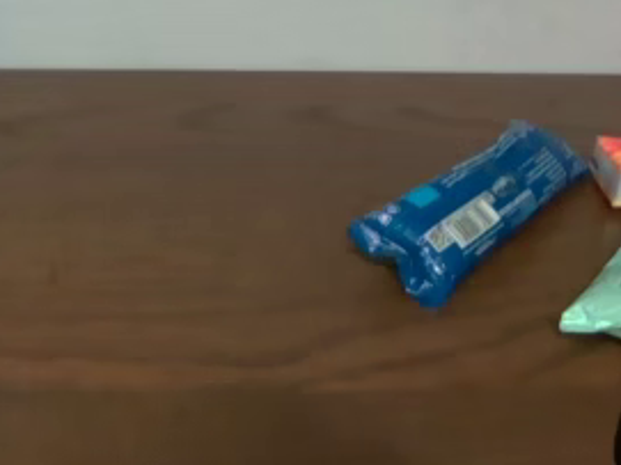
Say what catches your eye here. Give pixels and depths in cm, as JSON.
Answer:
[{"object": "blue wrapper", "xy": [470, 207], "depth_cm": 40.0}]

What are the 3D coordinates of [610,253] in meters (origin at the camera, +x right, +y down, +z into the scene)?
(0.165, 0.011, 0.435)

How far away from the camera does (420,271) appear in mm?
375

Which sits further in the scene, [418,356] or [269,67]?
[269,67]

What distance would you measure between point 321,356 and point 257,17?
333 millimetres

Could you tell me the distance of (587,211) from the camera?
470 millimetres

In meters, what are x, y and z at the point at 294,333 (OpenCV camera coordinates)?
(-0.009, 0.047, 0.357)

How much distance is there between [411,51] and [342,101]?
9.3cm

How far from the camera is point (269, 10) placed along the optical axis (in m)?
0.583

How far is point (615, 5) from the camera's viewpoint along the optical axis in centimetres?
63.0

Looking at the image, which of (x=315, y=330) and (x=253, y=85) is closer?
(x=315, y=330)

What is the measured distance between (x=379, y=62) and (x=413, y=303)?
0.301 m

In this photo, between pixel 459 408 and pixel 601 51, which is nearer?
pixel 459 408

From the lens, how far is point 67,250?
1.287ft

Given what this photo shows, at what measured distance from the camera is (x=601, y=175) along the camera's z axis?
49.5 cm

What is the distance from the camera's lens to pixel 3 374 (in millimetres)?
317

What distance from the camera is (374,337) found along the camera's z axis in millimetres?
360

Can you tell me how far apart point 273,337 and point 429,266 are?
84 millimetres
